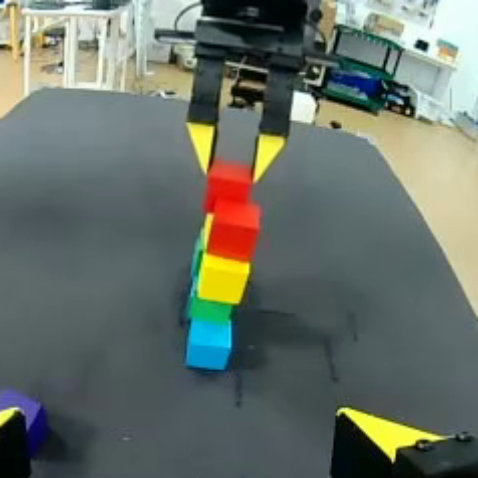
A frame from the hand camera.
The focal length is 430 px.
Q: Treating the image as a 2D array with row 0 at the bottom, is the red cube near column 233, row 235 in a higher-numbered row than the purple cube near column 37, row 410?
A: yes
Q: Which side of the purple cube near column 37, row 410 needs a block so the yellow cube near column 225, row 276 can't slide sideways into it, left or right, from the camera's view?
A: right
Q: Scanning the photo from top to bottom, do you reach the red cube near column 233, row 235 after the purple cube near column 37, row 410?
A: no
Q: Suppose the purple cube near column 37, row 410 and the red cube near column 233, row 235 switched positions. On which side of the purple cube near column 37, row 410 would the red cube near column 233, row 235 then be, right or left?
A: left
